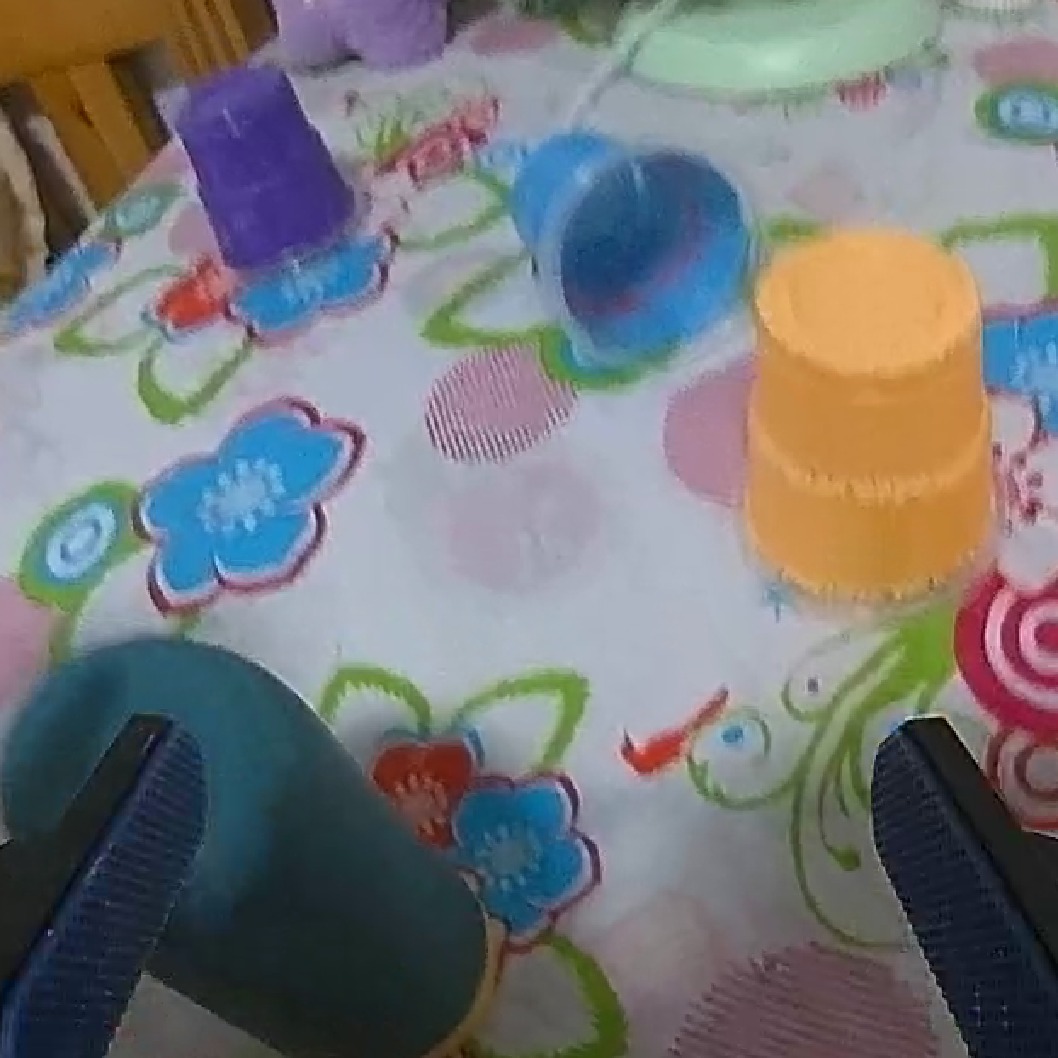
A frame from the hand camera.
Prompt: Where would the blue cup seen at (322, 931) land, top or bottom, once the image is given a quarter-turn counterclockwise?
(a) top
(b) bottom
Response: b

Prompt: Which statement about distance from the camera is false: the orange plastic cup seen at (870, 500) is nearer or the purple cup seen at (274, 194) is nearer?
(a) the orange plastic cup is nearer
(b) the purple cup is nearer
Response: b

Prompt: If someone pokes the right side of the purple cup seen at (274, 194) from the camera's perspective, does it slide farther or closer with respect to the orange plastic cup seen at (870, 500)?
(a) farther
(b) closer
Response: a

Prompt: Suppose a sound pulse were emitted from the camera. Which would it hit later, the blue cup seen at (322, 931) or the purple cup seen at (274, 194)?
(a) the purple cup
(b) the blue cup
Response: a

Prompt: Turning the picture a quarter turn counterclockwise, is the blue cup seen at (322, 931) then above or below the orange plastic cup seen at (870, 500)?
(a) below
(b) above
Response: a

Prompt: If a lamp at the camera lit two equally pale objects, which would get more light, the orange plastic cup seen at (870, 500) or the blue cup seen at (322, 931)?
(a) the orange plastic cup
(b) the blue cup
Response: b

